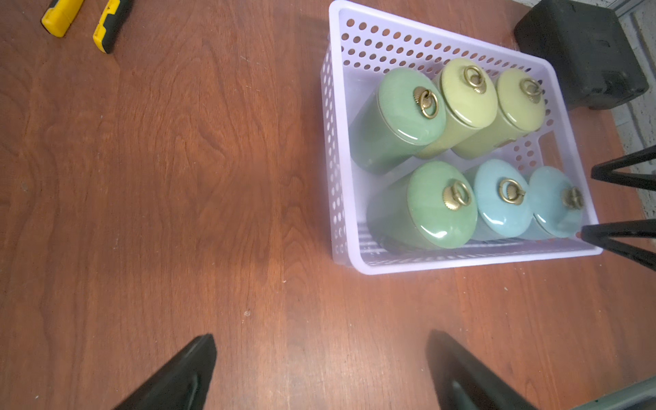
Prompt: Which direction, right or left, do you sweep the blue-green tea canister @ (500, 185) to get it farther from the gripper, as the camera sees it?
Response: right

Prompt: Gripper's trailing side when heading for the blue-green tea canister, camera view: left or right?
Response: left

